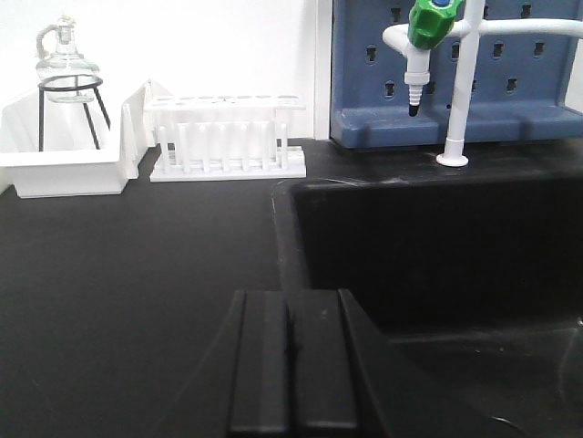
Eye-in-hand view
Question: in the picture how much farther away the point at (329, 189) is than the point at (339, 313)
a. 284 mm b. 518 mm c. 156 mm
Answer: b

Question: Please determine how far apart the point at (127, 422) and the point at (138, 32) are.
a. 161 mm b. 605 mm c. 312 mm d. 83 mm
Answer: b

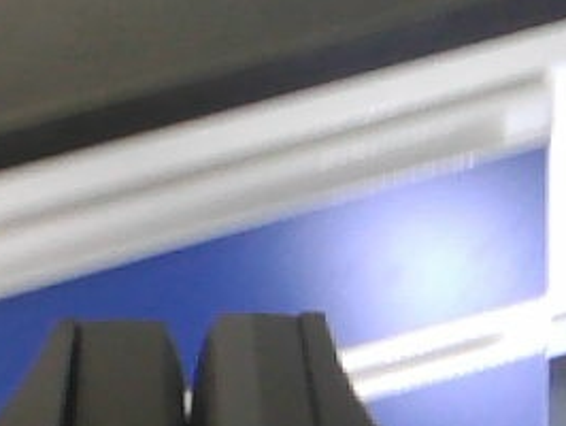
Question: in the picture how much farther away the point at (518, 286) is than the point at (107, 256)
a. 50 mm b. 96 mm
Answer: b

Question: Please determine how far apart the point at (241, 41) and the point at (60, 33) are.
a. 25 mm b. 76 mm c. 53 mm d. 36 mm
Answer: b

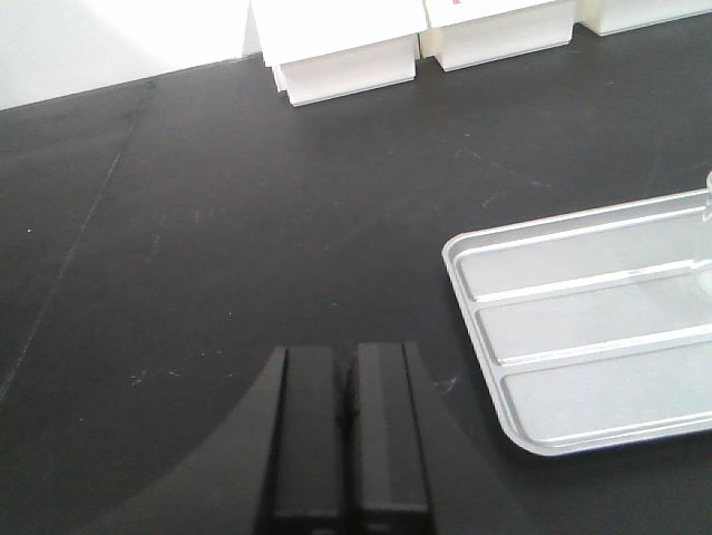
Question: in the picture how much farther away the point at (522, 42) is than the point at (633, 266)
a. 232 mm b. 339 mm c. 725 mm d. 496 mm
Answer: a

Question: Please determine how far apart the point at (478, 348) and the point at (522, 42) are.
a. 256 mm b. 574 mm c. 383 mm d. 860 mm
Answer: c

